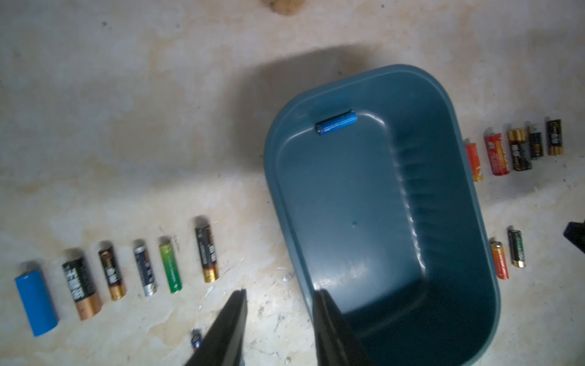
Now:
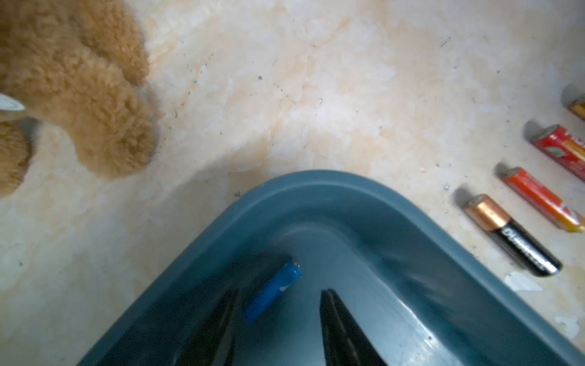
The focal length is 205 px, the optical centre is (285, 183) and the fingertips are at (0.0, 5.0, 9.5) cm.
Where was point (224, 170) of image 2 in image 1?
[338, 52]
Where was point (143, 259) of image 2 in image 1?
[269, 76]
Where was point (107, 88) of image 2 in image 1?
out of view
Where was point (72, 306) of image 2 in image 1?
[213, 78]
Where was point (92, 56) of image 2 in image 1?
out of view
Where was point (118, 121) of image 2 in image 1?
out of view
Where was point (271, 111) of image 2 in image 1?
[380, 34]
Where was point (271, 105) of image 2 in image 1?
[381, 30]
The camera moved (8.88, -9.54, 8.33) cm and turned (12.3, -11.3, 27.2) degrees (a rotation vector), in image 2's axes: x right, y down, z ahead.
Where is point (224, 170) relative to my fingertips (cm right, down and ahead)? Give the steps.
Match in image 1: (338, 52)
Lens distortion: small
Corrected for the turn = (338, 52) rotated by (-12.3, 11.3, -27.2) degrees = (320, 85)
Parallax in x = 320 - 224 = 96 px
Pixels from centre = 320 - 285 = 35 px
Depth = (focal length * move right - pixels from centre * move ahead) / parallax = (205 * 8.88 - 35 * 8.33) / 96 = (1820.4 - 291.55) / 96 = 1528.85 / 96 = 15.9 cm
Right of the camera = (x - centre x) * depth / focal length = (224 - 285) * 15.9 / 205 = -4.7 cm
Down from the camera = (y - centre y) * depth / focal length = (170 - 183) * 15.9 / 205 = -1.0 cm
Offset = (right, down, depth) - fingertips = (-4.7, -1.0, 15.9) - (0.0, 5.0, 9.5) = (-4.7, -6.0, 6.4) cm
Between the fingers? no
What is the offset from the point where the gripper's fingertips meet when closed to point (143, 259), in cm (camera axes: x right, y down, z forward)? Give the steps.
Match in image 1: (269, 76)
Lens distortion: small
Corrected for the turn = (269, 76) rotated by (-12.3, 11.3, -27.2) degrees = (275, 135)
Parallax in x = 275 - 143 = 132 px
Pixels from centre = 275 - 285 = -10 px
Depth = (focal length * move right - pixels from centre * move ahead) / parallax = (205 * 8.88 - (-10) * 8.33) / 132 = (1820.4 - (-83.3)) / 132 = 1903.7 / 132 = 14.4 cm
Right of the camera: about -10.0 cm
Down from the camera: about 5.0 cm
Offset = (right, down, depth) - fingertips = (-10.0, 5.0, 14.4) - (0.0, 5.0, 9.5) = (-10.0, 0.0, 4.9) cm
Between the fingers? no
